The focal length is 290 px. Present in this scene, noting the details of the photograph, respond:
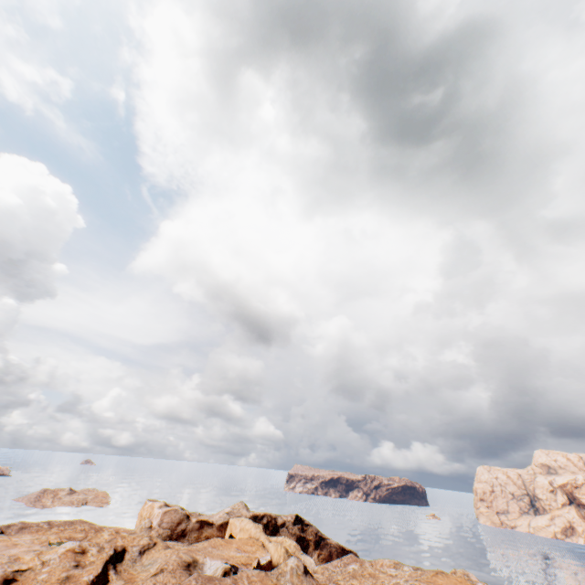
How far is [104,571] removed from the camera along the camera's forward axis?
31.6m

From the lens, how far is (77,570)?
3041 centimetres

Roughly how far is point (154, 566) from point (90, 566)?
6887 millimetres

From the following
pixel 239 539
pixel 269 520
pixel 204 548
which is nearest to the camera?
pixel 204 548

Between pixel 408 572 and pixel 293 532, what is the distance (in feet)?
134

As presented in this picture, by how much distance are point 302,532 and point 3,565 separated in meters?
60.8

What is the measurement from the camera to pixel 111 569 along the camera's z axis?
108ft

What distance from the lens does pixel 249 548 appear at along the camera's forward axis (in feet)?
158

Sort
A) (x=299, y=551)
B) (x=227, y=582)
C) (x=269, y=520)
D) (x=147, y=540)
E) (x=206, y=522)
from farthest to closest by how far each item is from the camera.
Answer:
(x=269, y=520) → (x=206, y=522) → (x=299, y=551) → (x=147, y=540) → (x=227, y=582)

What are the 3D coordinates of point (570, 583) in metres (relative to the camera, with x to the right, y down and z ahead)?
(72.91, 76.27, 76.62)

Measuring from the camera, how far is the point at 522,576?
78.2 m

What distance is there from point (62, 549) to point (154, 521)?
29.7 metres

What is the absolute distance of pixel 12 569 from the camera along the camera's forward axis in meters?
29.4

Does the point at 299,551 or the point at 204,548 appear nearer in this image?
the point at 204,548

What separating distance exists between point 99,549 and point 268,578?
20.9 metres

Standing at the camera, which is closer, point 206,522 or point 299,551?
point 299,551

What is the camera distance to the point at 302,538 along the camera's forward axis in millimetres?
69812

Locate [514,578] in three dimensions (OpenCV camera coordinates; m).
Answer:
(57.69, 74.34, 76.12)

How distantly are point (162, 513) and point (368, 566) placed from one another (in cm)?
4191

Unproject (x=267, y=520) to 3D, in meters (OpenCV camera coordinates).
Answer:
(-5.90, 53.51, 68.62)

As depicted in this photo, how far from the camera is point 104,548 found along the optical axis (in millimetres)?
35562

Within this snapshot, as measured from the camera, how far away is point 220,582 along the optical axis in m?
28.2

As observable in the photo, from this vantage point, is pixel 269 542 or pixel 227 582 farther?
pixel 269 542
